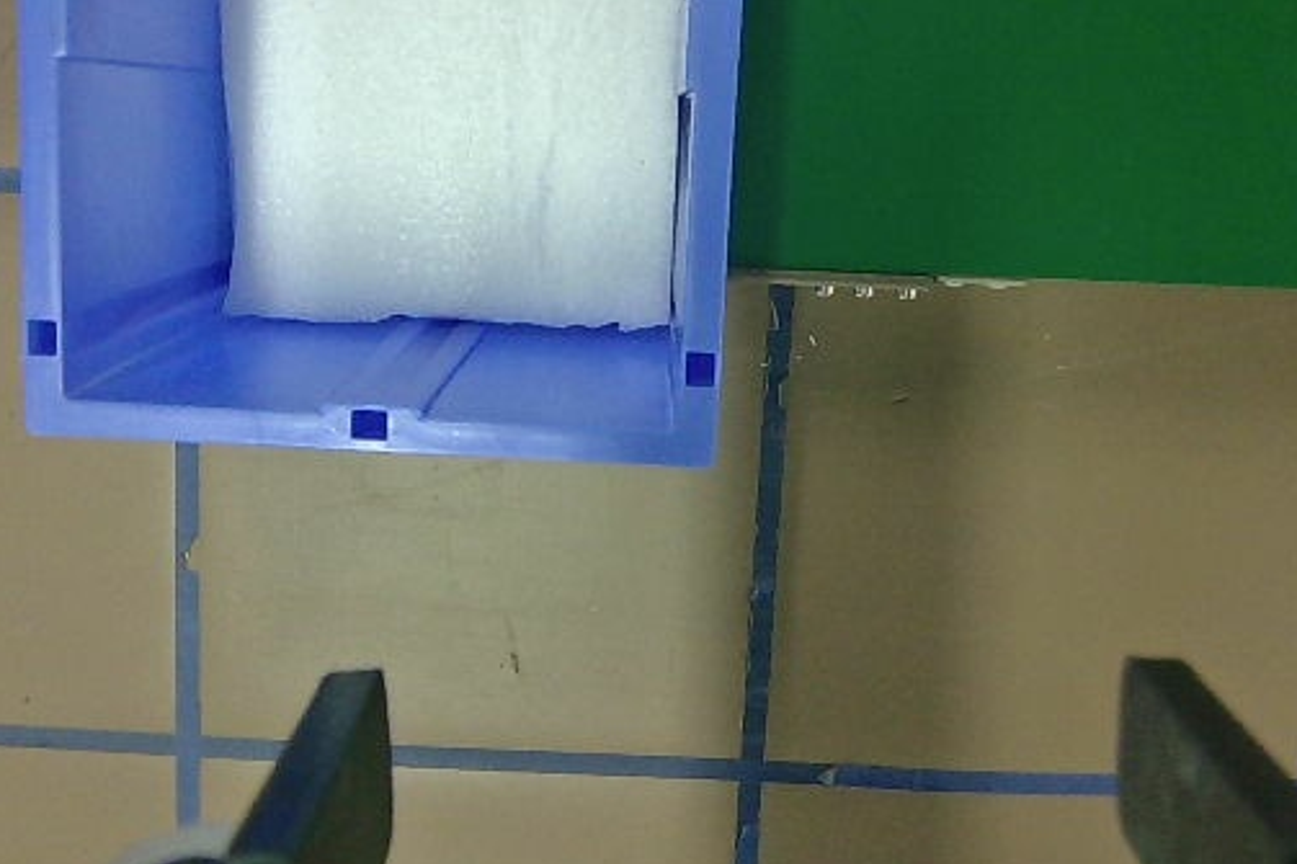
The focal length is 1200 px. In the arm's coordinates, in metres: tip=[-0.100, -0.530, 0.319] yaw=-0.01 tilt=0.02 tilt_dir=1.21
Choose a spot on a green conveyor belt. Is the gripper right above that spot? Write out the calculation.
Green conveyor belt: pixel (1122, 55)
Spot straight below the gripper: (695, 402)
Error right in the picture ≈ 0.147 m
Error up in the picture ≈ 0.101 m
Picture right, in the arm's axes = (cos(yaw), sin(yaw)) = (cos(-0.01), sin(-0.01)) = (1.000, -0.010)
Picture up, in the arm's axes = (-sin(yaw), cos(yaw)) = (0.010, 1.000)
Move = error right × picture right + error up × picture up = 0.147 × (1.000, -0.010) + 0.101 × (0.010, 1.000) = (0.148, 0.100) m
New position = tip + move = (-0.100, -0.530) + (0.148, 0.100) = (0.048, -0.430) m
Length of the move = √(0.148² + 0.100²) = 0.179 m
Lined up (within 0.02 m)? 0.179 ≥ 0.02, so no
